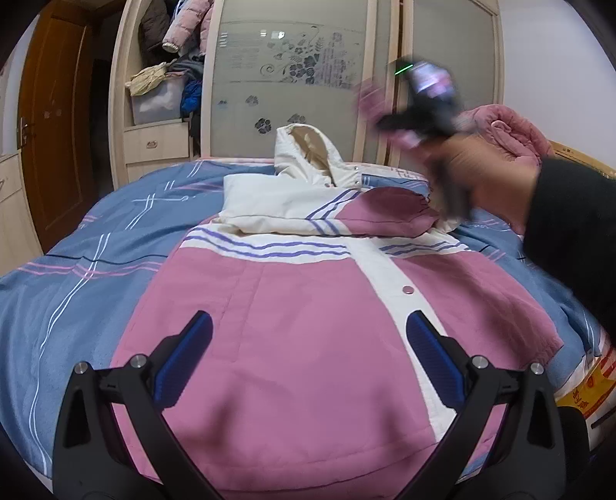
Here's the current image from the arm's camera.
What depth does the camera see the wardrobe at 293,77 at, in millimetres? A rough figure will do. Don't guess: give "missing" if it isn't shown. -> 927
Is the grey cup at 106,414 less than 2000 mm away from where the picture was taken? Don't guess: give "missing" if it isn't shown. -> missing
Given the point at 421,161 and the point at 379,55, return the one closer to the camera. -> point at 421,161
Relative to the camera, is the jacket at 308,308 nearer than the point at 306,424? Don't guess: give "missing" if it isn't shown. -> no
